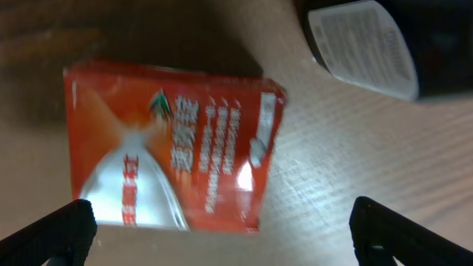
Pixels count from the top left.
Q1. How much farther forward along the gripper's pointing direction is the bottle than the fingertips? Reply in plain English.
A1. Ignoring sideways offset, the bottle is ahead of the fingertips along the gripper's pointing direction by 0.9 centimeters.

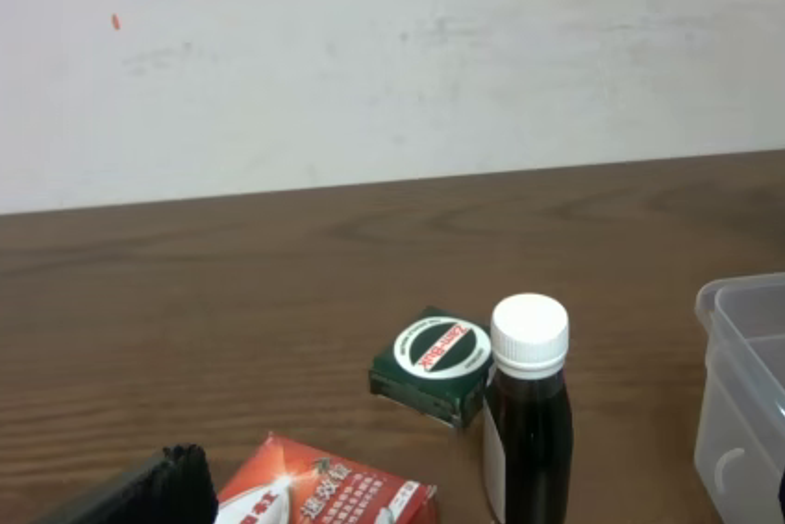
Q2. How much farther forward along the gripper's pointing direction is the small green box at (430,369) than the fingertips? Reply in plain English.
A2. Ignoring sideways offset, the small green box is ahead of the fingertips along the gripper's pointing direction by 20.3 centimeters.

